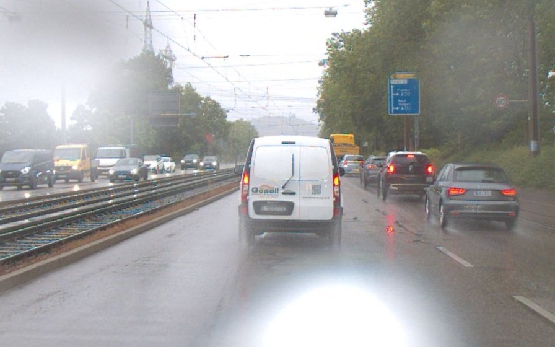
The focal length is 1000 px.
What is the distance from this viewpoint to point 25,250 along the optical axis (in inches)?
758

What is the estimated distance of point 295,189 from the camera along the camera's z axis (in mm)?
15950

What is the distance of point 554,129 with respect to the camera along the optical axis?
56801 mm

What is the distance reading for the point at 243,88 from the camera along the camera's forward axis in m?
15.8

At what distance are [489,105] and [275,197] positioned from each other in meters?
36.9

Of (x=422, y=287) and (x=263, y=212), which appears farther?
(x=263, y=212)

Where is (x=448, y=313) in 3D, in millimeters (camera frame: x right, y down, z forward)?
(1722, 1336, 10111)

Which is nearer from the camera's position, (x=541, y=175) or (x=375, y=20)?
(x=541, y=175)

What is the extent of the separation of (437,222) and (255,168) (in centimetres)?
822

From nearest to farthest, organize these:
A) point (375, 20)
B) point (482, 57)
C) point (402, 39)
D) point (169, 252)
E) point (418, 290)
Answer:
point (418, 290) < point (169, 252) < point (482, 57) < point (402, 39) < point (375, 20)

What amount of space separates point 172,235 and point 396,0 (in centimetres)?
4321

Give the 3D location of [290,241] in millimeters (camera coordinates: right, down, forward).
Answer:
(213, 1023, 15935)

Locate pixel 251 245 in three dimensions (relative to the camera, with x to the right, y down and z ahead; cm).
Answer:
(-42, 107, 1581)

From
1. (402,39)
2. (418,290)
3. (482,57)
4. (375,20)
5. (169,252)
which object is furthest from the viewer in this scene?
(375,20)

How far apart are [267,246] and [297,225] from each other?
60 cm

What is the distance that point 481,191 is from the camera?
2106 centimetres

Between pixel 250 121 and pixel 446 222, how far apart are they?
7507 millimetres

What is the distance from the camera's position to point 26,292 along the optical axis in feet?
35.4

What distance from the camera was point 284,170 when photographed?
627 inches

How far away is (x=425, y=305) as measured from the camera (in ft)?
34.2

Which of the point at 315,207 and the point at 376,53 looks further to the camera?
the point at 376,53

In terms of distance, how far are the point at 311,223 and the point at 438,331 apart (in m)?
7.15

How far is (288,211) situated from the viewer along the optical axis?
15971 millimetres
